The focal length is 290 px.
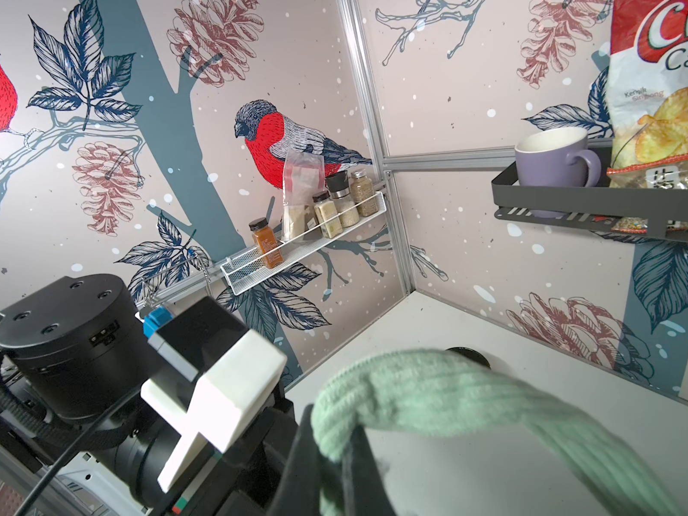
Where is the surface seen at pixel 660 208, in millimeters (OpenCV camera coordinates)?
(353, -52, 343)

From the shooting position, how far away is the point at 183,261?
653mm

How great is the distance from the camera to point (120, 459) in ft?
0.573

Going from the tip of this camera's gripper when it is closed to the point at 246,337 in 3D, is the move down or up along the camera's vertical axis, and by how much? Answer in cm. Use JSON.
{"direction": "up", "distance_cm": 1.9}

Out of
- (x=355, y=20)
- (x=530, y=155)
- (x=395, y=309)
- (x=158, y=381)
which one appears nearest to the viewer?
(x=158, y=381)

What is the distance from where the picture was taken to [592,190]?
38.1cm

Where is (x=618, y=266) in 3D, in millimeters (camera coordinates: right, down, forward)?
(511, 15, 568)

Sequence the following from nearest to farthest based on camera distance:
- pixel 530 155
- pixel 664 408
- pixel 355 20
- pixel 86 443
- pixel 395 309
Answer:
pixel 86 443, pixel 530 155, pixel 664 408, pixel 355 20, pixel 395 309

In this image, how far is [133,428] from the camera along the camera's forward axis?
6.94 inches

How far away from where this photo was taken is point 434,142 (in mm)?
733

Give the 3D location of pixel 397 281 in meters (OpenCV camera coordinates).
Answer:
(0.189, 0.079, 1.052)

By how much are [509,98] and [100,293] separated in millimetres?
687

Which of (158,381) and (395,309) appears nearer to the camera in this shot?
(158,381)

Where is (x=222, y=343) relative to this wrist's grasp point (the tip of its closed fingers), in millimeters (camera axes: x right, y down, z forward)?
(-44, -18, 16)

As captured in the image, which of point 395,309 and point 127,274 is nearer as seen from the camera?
point 127,274

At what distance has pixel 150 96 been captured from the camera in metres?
0.556

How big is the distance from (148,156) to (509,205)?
0.689 metres

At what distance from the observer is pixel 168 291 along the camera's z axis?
639 millimetres

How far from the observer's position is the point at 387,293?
3.407 ft

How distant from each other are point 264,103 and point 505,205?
55.7 centimetres

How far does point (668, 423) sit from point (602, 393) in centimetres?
8.4

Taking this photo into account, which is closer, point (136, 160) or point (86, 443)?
point (86, 443)

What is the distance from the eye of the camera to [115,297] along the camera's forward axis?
16.1cm

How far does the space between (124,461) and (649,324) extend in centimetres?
80.3

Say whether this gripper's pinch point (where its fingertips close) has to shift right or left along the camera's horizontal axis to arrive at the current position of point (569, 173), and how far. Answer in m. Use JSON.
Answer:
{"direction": "right", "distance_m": 0.304}

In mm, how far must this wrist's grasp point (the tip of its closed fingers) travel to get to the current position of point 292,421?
95

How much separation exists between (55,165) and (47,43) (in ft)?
0.616
